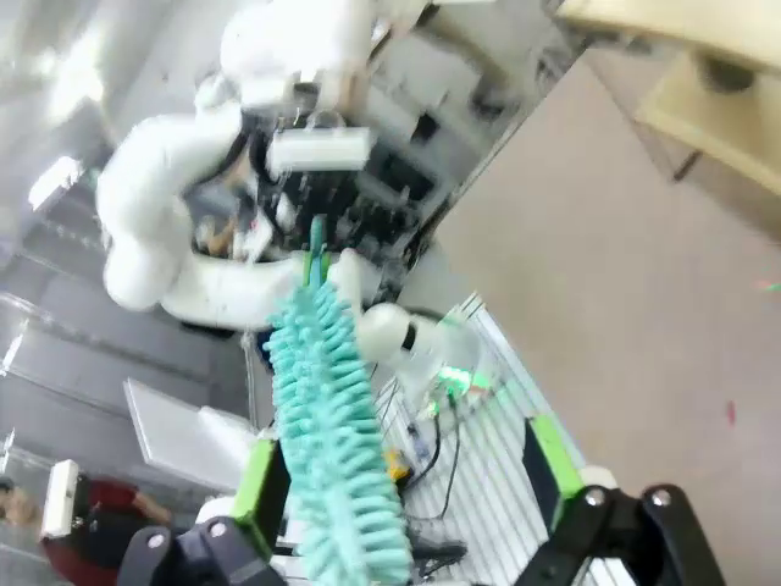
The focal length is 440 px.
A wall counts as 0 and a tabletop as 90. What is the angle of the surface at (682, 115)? roughly 89 degrees
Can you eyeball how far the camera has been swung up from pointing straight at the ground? roughly 57 degrees
